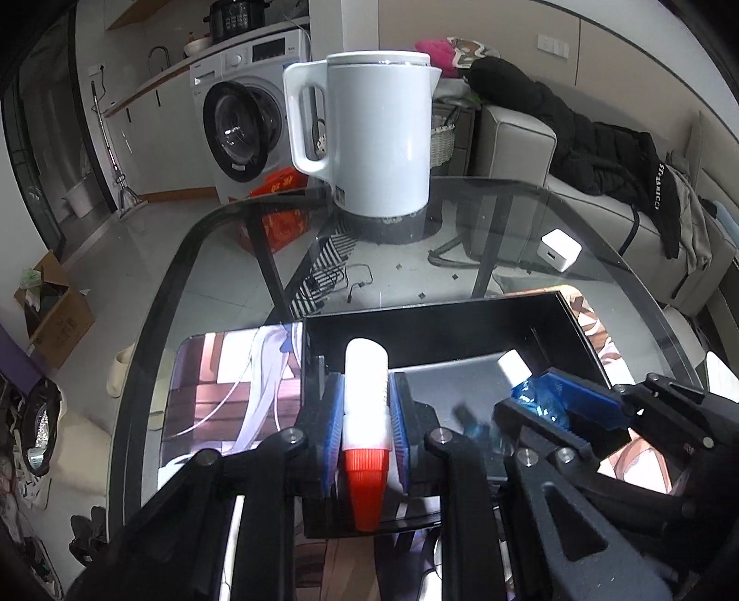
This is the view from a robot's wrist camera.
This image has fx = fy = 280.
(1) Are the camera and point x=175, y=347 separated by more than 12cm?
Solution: Yes
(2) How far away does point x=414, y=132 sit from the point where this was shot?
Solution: 30.3cm
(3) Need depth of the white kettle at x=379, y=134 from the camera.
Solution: 29.5cm
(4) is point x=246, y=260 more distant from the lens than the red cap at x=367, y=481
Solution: Yes
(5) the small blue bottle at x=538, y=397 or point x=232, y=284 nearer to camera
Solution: The small blue bottle at x=538, y=397
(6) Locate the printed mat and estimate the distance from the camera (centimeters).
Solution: x=221, y=378, 21.2cm
